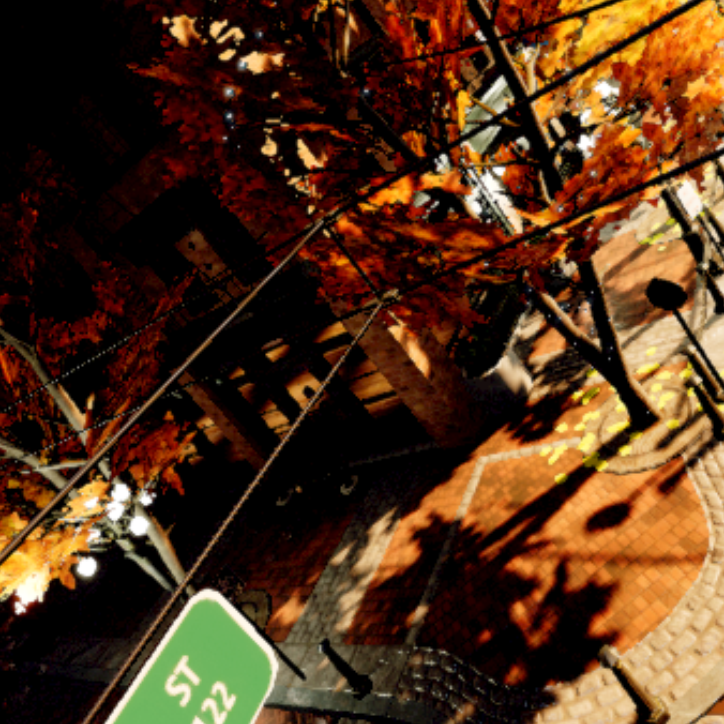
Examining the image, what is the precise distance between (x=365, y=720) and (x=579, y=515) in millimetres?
3628

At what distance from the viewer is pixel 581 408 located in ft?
35.4

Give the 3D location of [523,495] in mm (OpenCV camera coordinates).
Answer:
(2276, 1817, 10073)

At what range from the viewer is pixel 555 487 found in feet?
32.1

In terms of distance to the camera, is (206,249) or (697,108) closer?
(697,108)

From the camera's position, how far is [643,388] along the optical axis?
33.3 feet

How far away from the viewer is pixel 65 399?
10031 millimetres

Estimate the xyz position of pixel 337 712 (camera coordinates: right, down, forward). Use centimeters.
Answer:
(-32, 429, 922)

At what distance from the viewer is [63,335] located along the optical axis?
11.4 meters

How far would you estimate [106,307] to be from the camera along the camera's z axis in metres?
10.9

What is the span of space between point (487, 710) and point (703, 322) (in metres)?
5.61

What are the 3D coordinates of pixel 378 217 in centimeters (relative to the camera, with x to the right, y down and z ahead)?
(21, -198, 906)

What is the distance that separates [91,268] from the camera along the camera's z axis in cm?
1370

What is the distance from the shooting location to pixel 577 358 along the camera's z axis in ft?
39.0

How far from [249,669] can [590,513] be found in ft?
23.5

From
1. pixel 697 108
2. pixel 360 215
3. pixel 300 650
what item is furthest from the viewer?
pixel 300 650

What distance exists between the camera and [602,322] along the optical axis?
29.1 feet

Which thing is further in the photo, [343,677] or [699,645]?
[343,677]

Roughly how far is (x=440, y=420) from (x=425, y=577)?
2.76 m

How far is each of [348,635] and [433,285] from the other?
209 inches

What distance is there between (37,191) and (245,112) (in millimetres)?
5156

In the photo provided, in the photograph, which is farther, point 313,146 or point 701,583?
point 313,146

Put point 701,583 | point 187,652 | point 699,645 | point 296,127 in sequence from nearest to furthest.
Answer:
point 187,652 < point 699,645 < point 701,583 < point 296,127
